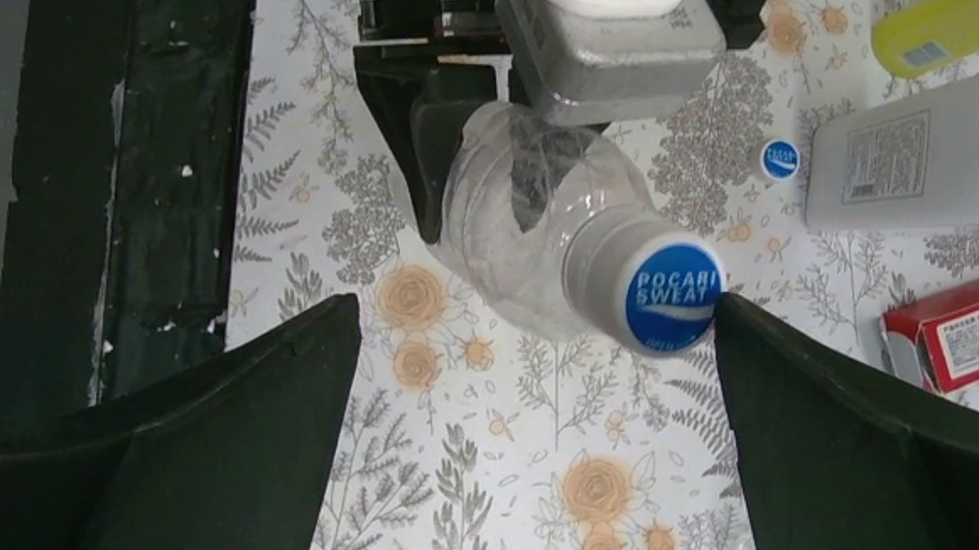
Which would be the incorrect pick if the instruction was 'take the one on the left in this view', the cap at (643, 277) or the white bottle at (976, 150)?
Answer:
the white bottle
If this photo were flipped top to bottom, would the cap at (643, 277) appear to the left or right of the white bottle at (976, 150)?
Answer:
left
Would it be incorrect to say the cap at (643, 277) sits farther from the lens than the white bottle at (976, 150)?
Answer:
yes
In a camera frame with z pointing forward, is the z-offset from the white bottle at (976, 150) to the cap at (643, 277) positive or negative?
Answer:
negative
